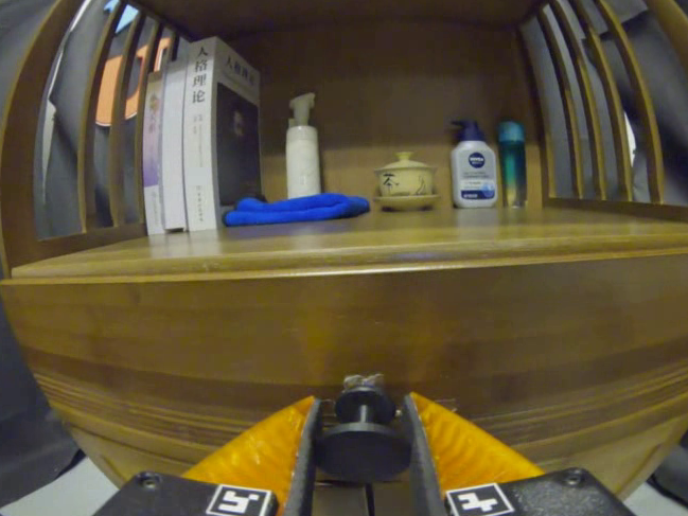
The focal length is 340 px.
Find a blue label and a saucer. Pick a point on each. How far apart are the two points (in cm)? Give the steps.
Blue label: at (476, 162), depth ≈ 40.6 cm
Saucer: at (407, 205), depth ≈ 39.2 cm
Offset across the image ≈ 11.7 cm
Depth offset = 40.6 - 39.2 = 1.4 cm
Total distance = √(offset across the image² + depth offset²) = √(11.7² + 1.4²) = 11.8 cm
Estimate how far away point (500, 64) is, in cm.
40.4
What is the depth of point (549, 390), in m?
0.138
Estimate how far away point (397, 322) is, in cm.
13.3
